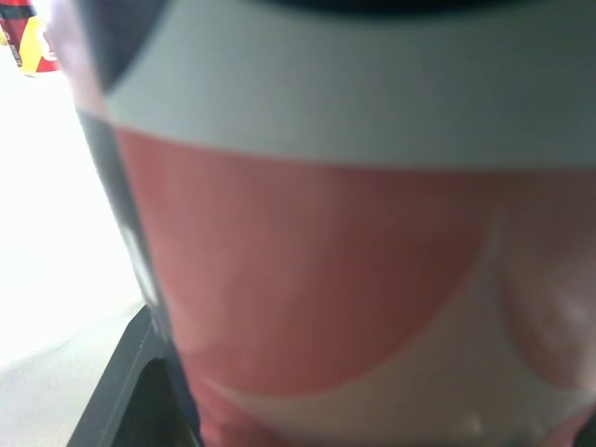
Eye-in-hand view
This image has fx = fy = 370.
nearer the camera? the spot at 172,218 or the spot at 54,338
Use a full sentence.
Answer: Out of the spot at 172,218 and the spot at 54,338, closest to the camera is the spot at 172,218.
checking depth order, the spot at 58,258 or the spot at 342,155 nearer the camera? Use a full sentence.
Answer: Between the spot at 342,155 and the spot at 58,258, the nearer to the camera turns out to be the spot at 342,155.
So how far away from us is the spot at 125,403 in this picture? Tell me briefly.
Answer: The depth of the spot at 125,403 is 6.1 cm.
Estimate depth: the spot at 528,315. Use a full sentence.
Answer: The range from the camera to the spot at 528,315 is 6.1 cm.
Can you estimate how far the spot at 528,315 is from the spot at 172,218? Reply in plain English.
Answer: Straight-line distance, the spot at 172,218 to the spot at 528,315: 6.1 cm.
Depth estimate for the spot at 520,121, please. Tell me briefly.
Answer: The spot at 520,121 sits 5.0 cm from the camera.
